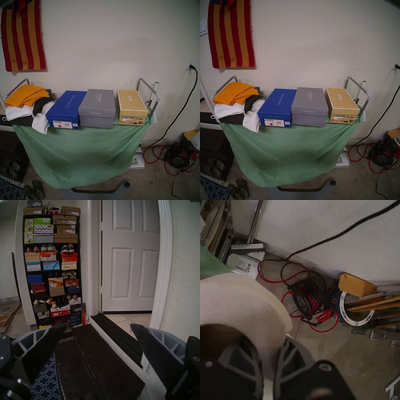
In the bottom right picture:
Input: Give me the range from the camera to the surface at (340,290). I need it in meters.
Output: Around 1.201 m.
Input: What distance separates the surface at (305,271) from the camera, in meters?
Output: Around 1.428 m.
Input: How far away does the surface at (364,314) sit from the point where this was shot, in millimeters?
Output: Around 1367 mm.
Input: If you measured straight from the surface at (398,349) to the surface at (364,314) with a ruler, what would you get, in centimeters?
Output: Around 104.5 cm.
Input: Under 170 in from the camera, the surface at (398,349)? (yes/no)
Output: Yes.
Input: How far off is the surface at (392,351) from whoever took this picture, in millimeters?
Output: Around 1905 mm.
